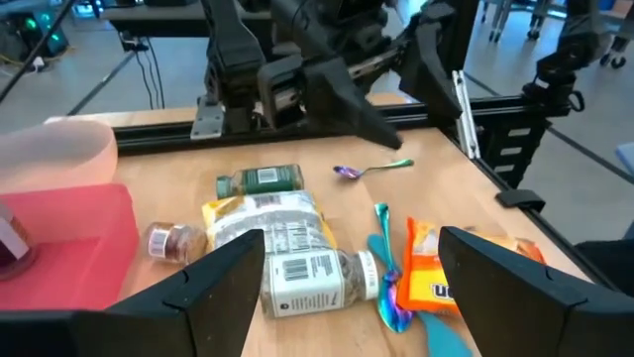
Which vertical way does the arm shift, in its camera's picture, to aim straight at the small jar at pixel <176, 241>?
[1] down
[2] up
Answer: 1
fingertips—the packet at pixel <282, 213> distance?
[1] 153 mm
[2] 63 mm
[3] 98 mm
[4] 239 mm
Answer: 4
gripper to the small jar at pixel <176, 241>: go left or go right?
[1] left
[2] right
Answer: 1
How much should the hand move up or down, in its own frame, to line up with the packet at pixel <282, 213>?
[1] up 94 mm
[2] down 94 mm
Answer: 2
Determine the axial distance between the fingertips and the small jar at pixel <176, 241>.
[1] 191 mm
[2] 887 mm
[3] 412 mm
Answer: 1
